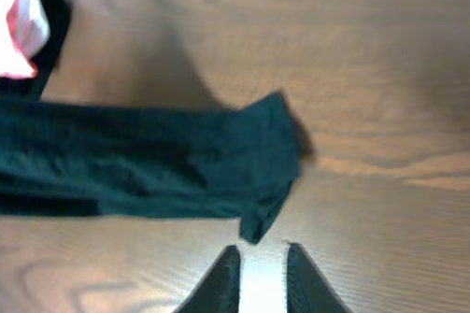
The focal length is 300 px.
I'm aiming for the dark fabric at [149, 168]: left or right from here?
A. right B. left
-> B
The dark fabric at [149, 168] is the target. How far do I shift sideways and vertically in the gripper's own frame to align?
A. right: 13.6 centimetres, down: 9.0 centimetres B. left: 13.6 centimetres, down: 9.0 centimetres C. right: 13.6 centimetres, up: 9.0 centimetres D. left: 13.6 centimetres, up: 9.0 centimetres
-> B
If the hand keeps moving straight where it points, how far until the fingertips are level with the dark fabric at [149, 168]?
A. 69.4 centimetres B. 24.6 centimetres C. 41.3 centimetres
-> B
